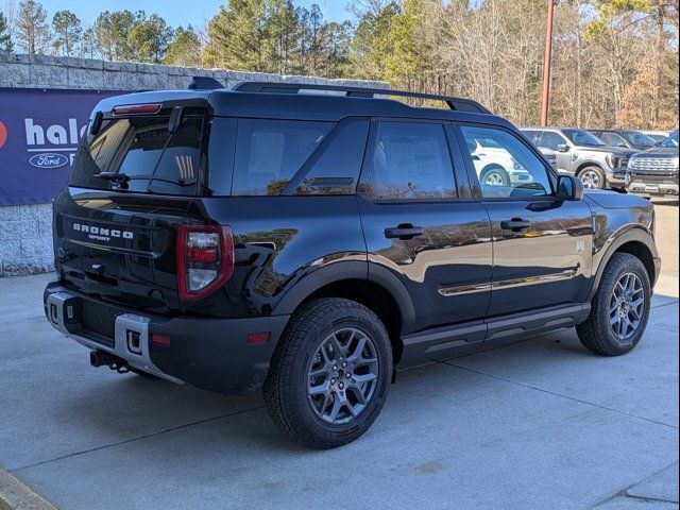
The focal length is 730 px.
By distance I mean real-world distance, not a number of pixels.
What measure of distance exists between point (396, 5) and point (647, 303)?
136ft

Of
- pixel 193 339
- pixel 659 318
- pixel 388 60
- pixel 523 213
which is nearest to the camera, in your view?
pixel 193 339

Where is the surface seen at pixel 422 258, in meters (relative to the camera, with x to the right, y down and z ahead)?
(0.50, 0.02, 4.43)

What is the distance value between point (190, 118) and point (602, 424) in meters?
3.05

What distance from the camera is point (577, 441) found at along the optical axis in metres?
4.22

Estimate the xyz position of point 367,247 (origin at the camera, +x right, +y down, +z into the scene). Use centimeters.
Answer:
(15, -5, 416)

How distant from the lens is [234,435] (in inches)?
173

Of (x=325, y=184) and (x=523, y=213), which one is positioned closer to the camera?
(x=325, y=184)

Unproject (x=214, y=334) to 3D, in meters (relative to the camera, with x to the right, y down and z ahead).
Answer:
(-0.63, 0.39, 3.63)

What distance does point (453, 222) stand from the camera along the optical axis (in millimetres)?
4605

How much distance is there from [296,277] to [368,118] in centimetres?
118

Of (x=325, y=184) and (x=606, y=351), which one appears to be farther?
(x=606, y=351)

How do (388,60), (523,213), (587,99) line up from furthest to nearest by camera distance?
(388,60) > (587,99) > (523,213)

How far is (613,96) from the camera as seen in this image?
107ft

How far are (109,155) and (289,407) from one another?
187 centimetres

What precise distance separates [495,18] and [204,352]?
36.9 meters

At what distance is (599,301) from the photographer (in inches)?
225

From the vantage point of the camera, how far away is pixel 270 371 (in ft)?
13.0

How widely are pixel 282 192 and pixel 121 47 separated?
47.9 metres

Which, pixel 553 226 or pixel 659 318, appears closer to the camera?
pixel 553 226

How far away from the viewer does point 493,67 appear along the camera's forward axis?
3891 cm

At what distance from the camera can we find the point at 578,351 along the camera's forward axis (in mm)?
6145

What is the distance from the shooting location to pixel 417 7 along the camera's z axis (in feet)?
138
